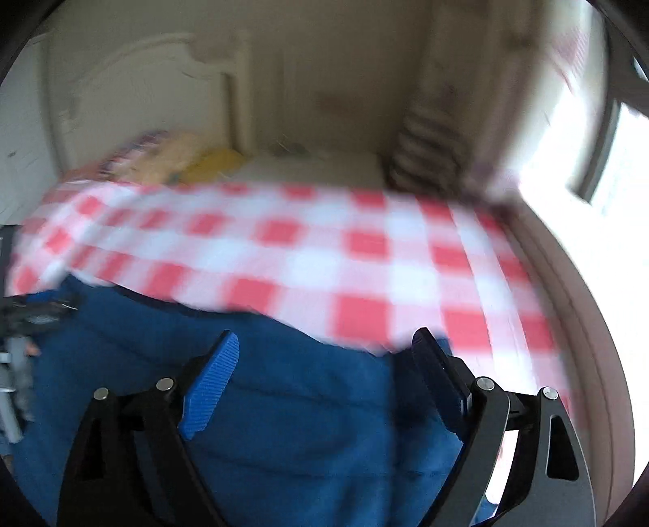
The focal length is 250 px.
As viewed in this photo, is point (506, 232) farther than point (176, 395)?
Yes

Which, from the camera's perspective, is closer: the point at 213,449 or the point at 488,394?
the point at 488,394

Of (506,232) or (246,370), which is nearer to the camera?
(246,370)

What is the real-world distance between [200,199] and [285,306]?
0.272 metres

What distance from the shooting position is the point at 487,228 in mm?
359

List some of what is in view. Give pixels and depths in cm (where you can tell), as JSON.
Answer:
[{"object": "bright window", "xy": [600, 170]}, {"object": "jacket", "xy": [284, 405], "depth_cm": 15.2}]

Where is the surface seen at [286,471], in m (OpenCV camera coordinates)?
(-0.026, 0.129, 0.119)

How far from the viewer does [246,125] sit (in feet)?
2.957

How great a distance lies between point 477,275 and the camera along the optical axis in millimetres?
277

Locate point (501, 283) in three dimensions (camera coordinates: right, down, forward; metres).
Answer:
(0.227, 0.021, 0.268)

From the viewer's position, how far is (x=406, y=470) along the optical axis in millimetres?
119

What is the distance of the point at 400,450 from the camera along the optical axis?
13.1 centimetres

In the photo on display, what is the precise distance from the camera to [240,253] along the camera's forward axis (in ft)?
0.940

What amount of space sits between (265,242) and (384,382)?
0.696ft

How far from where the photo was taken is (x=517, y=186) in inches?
12.71

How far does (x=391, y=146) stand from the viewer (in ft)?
3.145

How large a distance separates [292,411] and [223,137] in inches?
44.73

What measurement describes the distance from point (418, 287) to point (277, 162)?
2.566 feet
